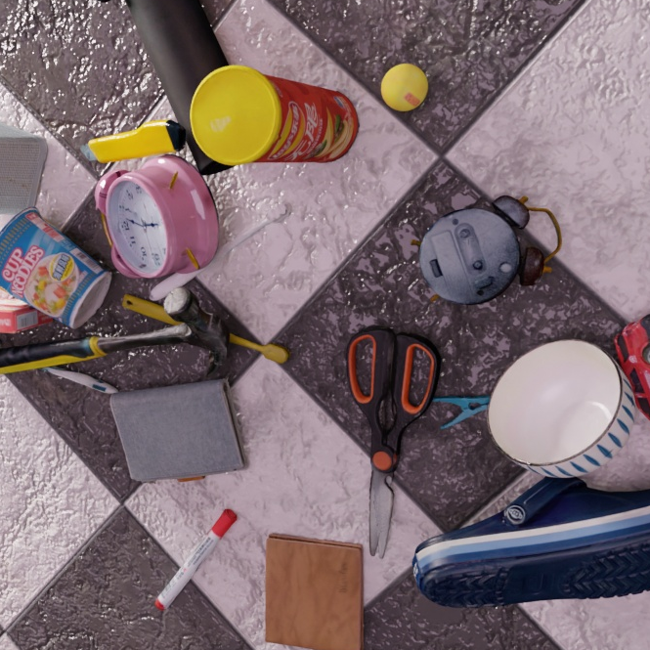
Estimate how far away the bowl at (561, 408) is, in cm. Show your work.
Edge pixels: (487, 408), (636, 408)
Actual span parallel to the image plane ≈ 12.4 cm
Span in the image = 636 − 487 = 149 px
Focal length ≈ 900 px
Depth = focal length × actual span / span in the image = 900 × 12.4 / 149 = 74.9 cm
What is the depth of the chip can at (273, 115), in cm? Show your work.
Edge pixels: (189, 117), (358, 117)
Actual span parallel to the image plane ≈ 14.1 cm
Span in the image = 358 − 189 = 169 px
Depth = focal length × actual span / span in the image = 900 × 14.1 / 169 = 75.1 cm
